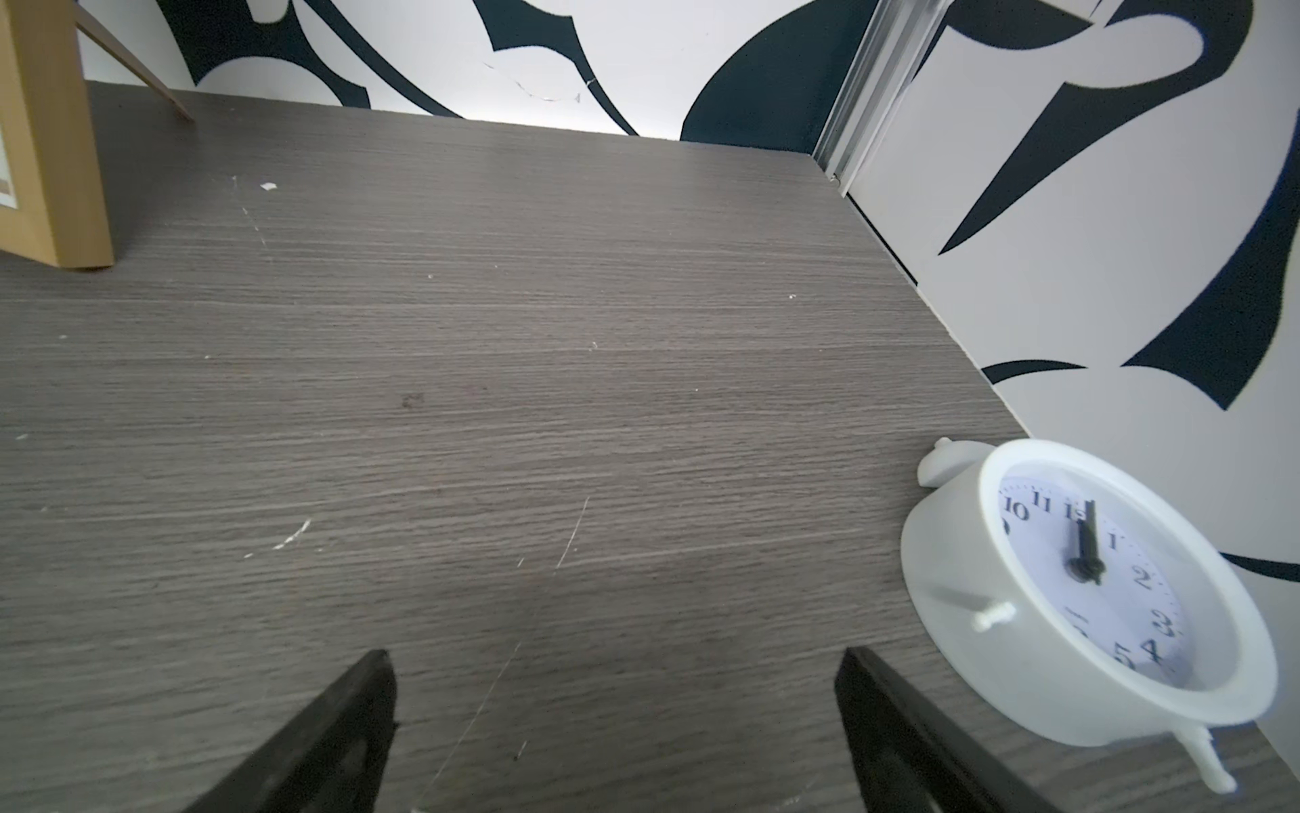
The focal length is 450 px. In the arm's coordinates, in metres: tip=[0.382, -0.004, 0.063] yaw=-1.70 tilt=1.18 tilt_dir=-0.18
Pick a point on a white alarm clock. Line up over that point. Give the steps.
White alarm clock: pixel (1084, 591)
Where the gripper would land: (597, 719)
Offset right in the picture: about 0.154 m
Offset up in the picture: about 0.029 m
Picture right, in the arm's axes = (cos(yaw), sin(yaw)) = (cos(-1.70), sin(-1.70)) = (-0.129, -0.992)
Picture up, in the arm's axes = (-sin(yaw), cos(yaw)) = (0.992, -0.129)
Move = offset right * picture right + offset up * picture up = 0.154 * (-0.129, -0.992) + 0.029 * (0.992, -0.129) = (0.009, -0.157) m
Target = tip + move = (0.382, -0.004) + (0.009, -0.157) = (0.391, -0.161) m
Length of the move = sqrt(0.009^2 + (-0.157)^2) = 0.157 m
Already lined up (within 0.02 m)? 0.157 >= 0.02, so no
